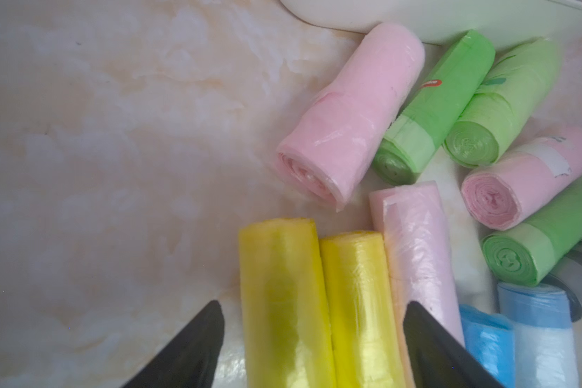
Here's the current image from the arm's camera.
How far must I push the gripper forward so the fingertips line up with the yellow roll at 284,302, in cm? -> 2.1cm.
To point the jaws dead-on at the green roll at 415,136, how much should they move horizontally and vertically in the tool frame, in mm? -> The gripper should go 74mm right and 38mm up.
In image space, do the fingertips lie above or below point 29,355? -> In the shot, the fingertips are above point 29,355.
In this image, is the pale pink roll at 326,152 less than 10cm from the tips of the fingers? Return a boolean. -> True
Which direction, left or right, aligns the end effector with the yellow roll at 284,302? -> I'm going with left.
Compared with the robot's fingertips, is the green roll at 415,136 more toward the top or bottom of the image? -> The green roll at 415,136 is nearer the top of the image than the robot's fingertips.
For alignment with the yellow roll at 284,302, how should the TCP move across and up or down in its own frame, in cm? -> Move 1.5cm left and 2.2cm down.
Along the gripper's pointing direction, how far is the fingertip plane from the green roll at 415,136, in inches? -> Still 4.0in.
